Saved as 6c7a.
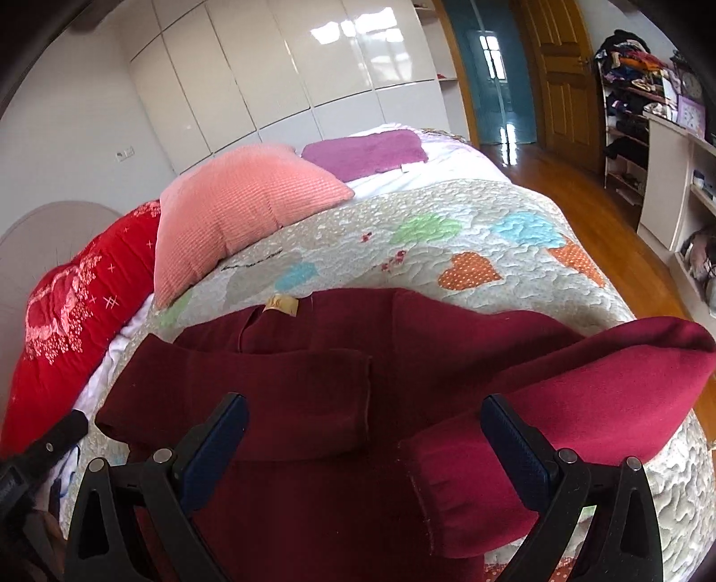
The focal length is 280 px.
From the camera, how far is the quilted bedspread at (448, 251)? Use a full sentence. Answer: The quilted bedspread at (448, 251) appears at a camera distance of 291 mm.
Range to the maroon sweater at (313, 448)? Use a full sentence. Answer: The distance between the lens and the maroon sweater at (313, 448) is 164 mm.
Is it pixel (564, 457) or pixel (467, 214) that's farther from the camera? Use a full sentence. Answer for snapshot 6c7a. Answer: Checking pixel (564, 457) against pixel (467, 214), the farther from the camera turns out to be pixel (467, 214).
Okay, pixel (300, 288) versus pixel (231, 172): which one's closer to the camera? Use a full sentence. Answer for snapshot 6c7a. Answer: Of pixel (300, 288) and pixel (231, 172), the camera is closer to pixel (300, 288).
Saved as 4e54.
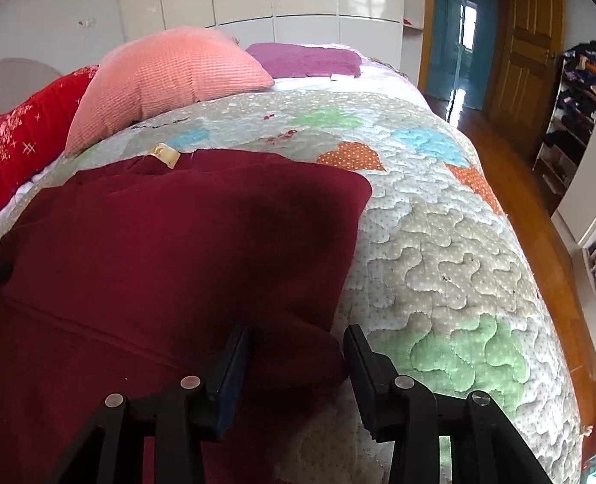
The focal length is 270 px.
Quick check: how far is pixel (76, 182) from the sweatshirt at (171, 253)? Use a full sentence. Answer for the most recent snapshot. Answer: The direct distance between pixel (76, 182) and the sweatshirt at (171, 253) works out to 253 mm.
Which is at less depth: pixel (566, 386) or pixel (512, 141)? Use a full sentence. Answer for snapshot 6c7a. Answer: Of pixel (566, 386) and pixel (512, 141), nearest the camera position is pixel (566, 386).
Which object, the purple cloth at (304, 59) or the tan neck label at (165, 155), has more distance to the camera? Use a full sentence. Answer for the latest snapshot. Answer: Of the purple cloth at (304, 59) and the tan neck label at (165, 155), the one farther from the camera is the purple cloth.
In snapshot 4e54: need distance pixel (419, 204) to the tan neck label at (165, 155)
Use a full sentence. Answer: The vector from pixel (419, 204) to the tan neck label at (165, 155) has a length of 250 mm.
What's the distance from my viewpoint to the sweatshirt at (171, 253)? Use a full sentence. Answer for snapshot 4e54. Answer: The distance from the camera to the sweatshirt at (171, 253) is 141 mm.
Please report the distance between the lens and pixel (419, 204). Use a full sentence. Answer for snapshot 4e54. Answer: The camera sees pixel (419, 204) at a depth of 194 mm.
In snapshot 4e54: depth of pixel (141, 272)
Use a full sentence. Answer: The camera is separated from pixel (141, 272) by 135 mm.
